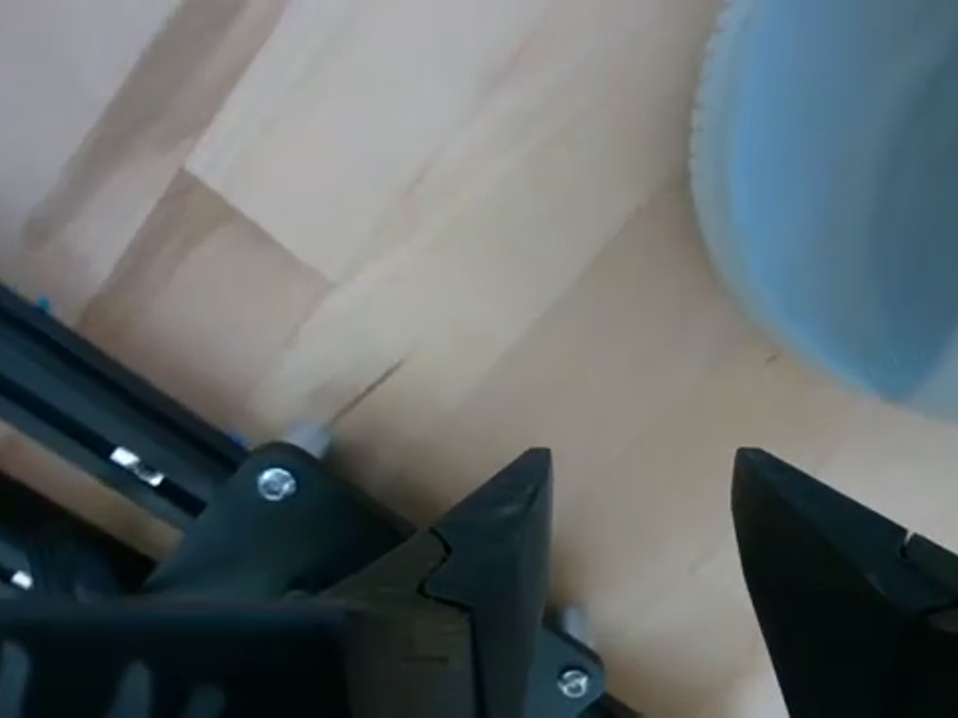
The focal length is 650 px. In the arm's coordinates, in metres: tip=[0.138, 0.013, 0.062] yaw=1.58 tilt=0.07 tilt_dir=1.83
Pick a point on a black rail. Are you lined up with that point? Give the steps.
Black rail: at (62, 429)
Spot straight below the gripper: (585, 340)
Offset right in the image: about -0.136 m
Offset up in the image: about -0.014 m
Image right, in the arm's axes = (cos(yaw), sin(yaw)) = (cos(1.58), sin(1.58)) = (-0.009, 1.000)
Image up, in the arm's axes = (-sin(yaw), cos(yaw)) = (-1.000, -0.009)
Move = offset right * image right + offset up * image up = -0.136 * (-0.009, 1.000) + (-0.014) * (-1.000, -0.009) = (0.015, -0.136) m
New position = tip + move = (0.138, 0.013) + (0.015, -0.136) = (0.153, -0.123) m
Length of the move = sqrt(0.015^2 + (-0.136)^2) = 0.137 m
Lined up (within 0.02 m)? 0.137 >= 0.02, so no
